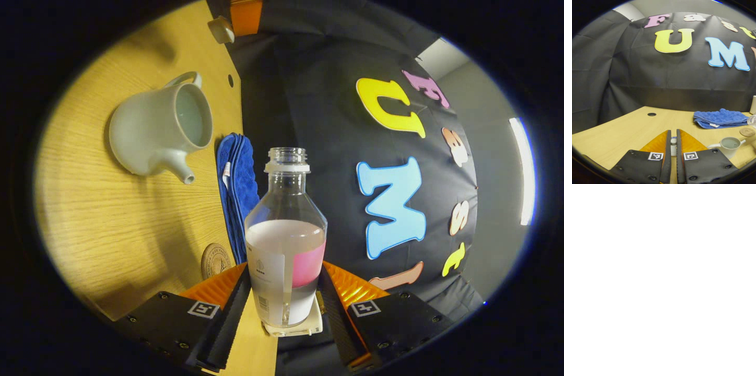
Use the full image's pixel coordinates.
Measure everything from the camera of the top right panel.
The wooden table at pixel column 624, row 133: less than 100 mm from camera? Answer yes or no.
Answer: No.
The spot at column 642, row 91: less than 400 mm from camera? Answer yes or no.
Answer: No.
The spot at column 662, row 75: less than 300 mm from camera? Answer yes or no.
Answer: No.
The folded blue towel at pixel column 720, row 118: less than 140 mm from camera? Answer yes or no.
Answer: No.
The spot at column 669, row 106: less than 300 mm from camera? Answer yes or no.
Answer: No.
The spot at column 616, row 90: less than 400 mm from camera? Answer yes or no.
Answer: No.
